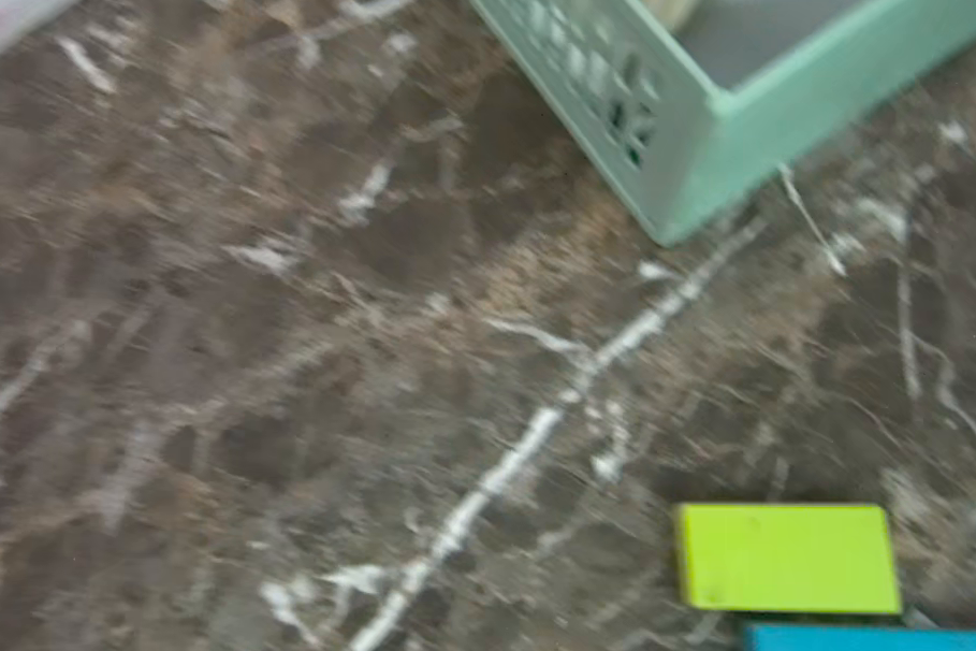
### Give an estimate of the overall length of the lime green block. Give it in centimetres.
about 6.5 cm

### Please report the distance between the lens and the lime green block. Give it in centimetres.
about 23.0 cm

